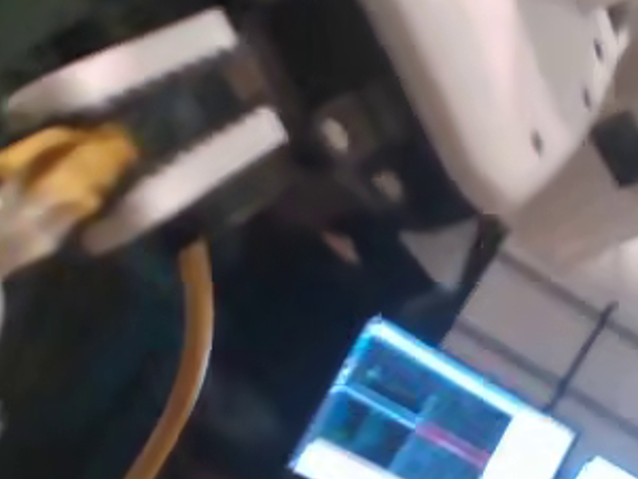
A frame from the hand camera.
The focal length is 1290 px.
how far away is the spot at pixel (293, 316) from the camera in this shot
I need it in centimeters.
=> 279.2 centimeters
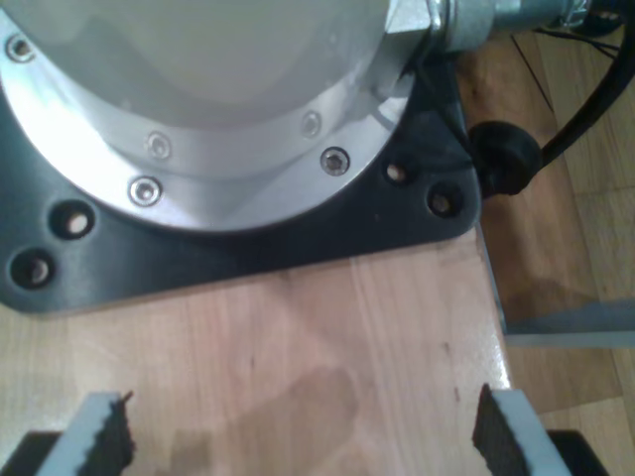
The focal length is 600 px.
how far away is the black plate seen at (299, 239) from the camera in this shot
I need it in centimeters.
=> 16.8 centimeters
